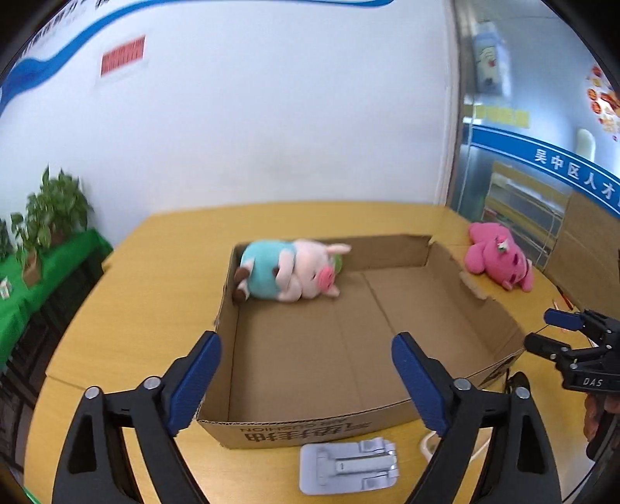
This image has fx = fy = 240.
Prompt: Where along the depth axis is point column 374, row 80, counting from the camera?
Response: 68.4 cm

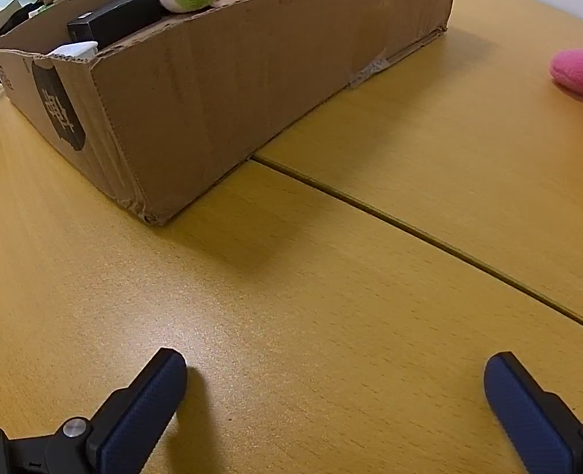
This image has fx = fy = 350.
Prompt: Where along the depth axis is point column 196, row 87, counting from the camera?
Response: 13.9 cm

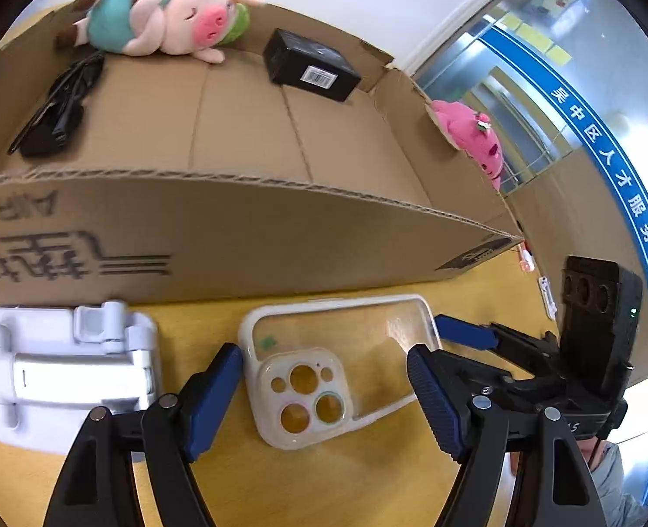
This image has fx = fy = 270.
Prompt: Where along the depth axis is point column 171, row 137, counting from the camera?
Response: 14.6 cm

